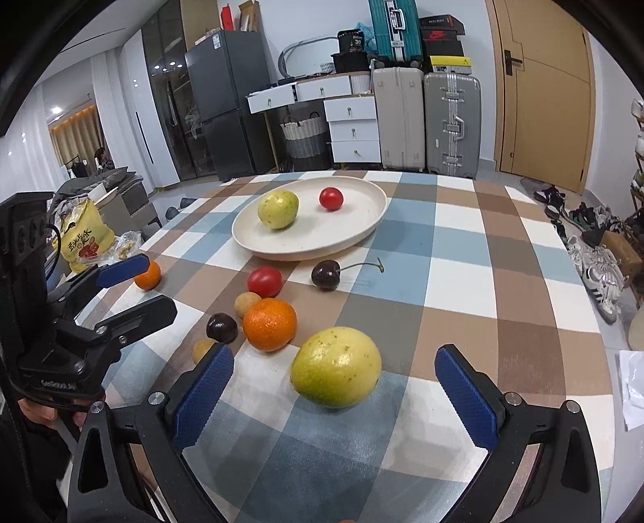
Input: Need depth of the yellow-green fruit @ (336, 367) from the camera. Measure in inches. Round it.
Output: 5 inches
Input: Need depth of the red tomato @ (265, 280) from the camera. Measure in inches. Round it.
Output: 9 inches
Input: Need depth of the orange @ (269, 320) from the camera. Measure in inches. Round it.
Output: 7 inches
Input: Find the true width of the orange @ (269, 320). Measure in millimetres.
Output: 45 millimetres
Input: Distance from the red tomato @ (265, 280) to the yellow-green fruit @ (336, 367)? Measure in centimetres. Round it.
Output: 13 centimetres
